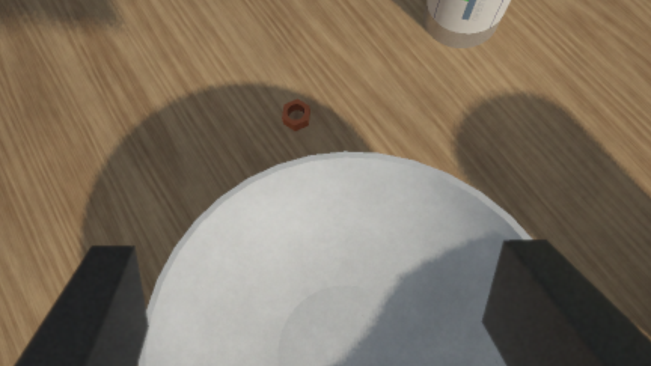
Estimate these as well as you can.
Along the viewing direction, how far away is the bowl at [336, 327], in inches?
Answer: approx. 10.2 inches
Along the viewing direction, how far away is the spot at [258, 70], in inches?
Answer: approx. 12.5 inches
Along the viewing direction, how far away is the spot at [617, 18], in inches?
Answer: approx. 12.7 inches
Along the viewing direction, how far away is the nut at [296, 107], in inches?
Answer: approx. 11.9 inches
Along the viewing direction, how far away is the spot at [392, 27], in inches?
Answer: approx. 12.8 inches
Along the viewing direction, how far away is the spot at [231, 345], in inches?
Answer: approx. 9.7 inches
